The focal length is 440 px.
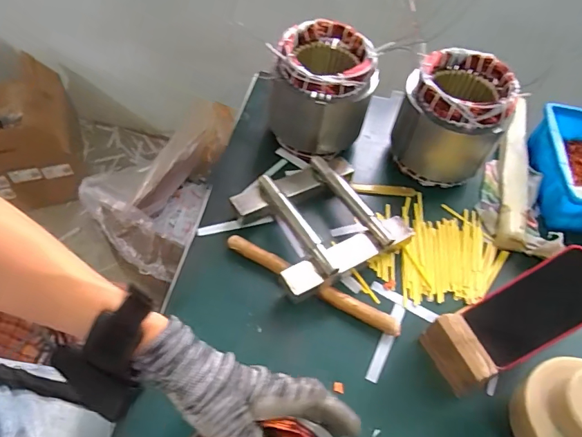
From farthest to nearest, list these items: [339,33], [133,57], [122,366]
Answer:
[133,57] → [339,33] → [122,366]

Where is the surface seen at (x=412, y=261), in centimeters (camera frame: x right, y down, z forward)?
(17.1, 6.0, 61.4)

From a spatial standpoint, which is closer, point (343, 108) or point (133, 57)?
point (343, 108)

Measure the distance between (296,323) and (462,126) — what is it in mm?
350

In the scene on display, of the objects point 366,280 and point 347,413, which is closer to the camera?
point 347,413

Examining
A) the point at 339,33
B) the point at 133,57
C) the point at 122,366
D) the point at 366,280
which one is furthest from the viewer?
the point at 133,57

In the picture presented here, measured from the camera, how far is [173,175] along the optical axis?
1116mm

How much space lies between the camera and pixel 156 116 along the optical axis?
1.582 m

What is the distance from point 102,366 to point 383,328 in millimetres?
341

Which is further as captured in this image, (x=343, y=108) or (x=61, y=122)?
(x=61, y=122)

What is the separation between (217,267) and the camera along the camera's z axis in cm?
60.1

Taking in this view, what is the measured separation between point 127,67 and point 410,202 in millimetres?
1227

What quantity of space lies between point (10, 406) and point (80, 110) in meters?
1.448

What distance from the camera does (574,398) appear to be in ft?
1.342

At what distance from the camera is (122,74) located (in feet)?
4.997

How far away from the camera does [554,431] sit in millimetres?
431

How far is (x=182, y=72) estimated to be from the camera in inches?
58.76

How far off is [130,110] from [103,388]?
55.76 inches

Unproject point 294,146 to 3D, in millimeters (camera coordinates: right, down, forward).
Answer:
(6, -113, 690)

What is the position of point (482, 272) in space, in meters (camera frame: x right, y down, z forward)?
(0.267, 0.076, 0.609)

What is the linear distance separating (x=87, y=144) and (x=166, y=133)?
11.73 inches

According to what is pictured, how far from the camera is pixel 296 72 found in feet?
1.946

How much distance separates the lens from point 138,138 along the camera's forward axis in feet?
5.369
